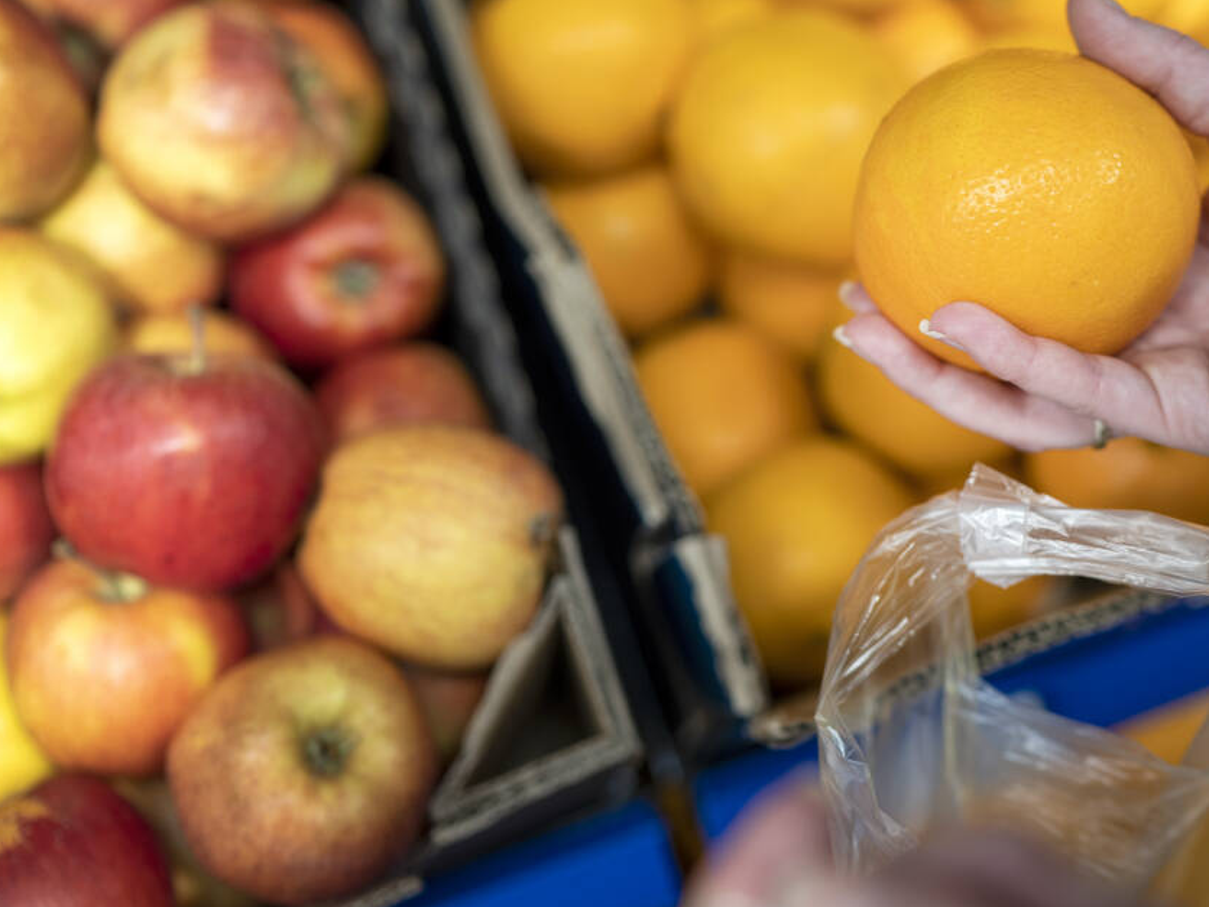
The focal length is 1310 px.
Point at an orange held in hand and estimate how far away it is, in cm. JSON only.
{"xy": [1026, 201], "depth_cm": 29.0}
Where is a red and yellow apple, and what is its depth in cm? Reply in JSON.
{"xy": [184, 469], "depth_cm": 38.6}
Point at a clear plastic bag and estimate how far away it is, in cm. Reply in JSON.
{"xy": [1083, 774], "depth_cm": 35.1}
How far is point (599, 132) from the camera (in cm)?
50.1
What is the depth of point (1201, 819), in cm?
33.5
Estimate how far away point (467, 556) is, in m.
0.41
